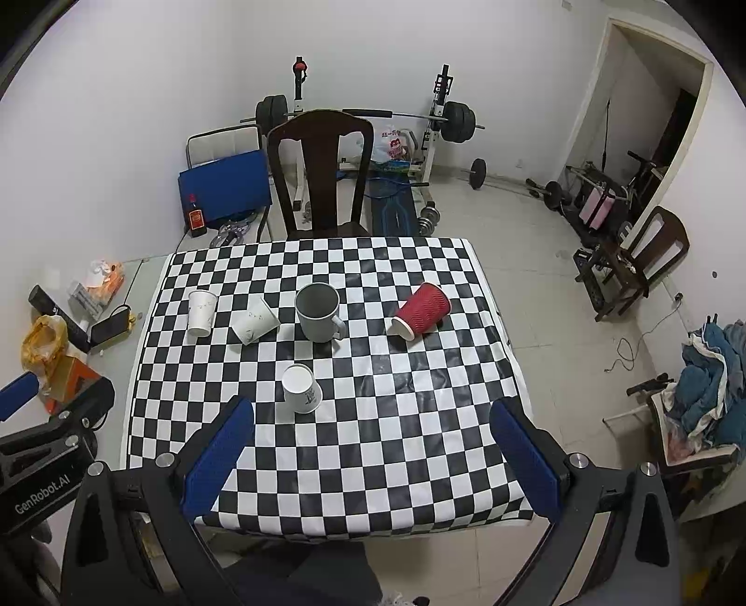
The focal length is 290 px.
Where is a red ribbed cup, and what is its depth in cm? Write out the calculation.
Position in the image: (421, 310)
Edges: (400, 333), (442, 291)
Apparent span = √((442 - 400)² + (333 - 291)²) = 59 px
Real span ≈ 11.6 cm
Depth = focal length · real span / apparent span = 290 · 11.6 / 59 = 57.0 cm
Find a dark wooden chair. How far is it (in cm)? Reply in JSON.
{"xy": [320, 177], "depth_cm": 100.7}
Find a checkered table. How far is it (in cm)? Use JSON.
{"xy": [373, 466], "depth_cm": 43.2}
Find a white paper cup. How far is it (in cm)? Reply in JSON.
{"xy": [201, 313], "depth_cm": 51.0}
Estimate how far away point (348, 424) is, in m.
0.470
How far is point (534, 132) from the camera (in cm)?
184.1
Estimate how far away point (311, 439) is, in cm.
45.1
